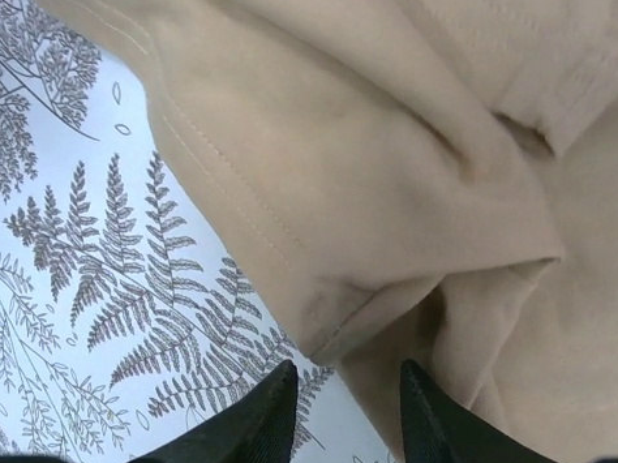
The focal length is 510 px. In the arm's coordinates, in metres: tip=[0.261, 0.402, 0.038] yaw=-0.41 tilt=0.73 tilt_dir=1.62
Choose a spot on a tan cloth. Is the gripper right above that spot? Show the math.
Tan cloth: at (321, 116)
Going straight down, the gripper lands at: (359, 362)
Error right in the picture ≈ -0.007 m
Error up in the picture ≈ 0.071 m
Picture right, in the arm's axes = (cos(yaw), sin(yaw)) = (cos(-0.41), sin(-0.41)) = (0.917, -0.399)
Picture up, in the arm's axes = (-sin(yaw), cos(yaw)) = (0.399, 0.917)
Move = error right × picture right + error up × picture up = -0.007 × (0.917, -0.399) + 0.071 × (0.399, 0.917) = (0.022, 0.068) m
New position = tip + move = (0.261, 0.402) + (0.022, 0.068) = (0.283, 0.470) m
Length of the move = √(0.022² + 0.068²) = 0.071 m
Lined up (within 0.02 m)? 0.071 ≥ 0.02, so no
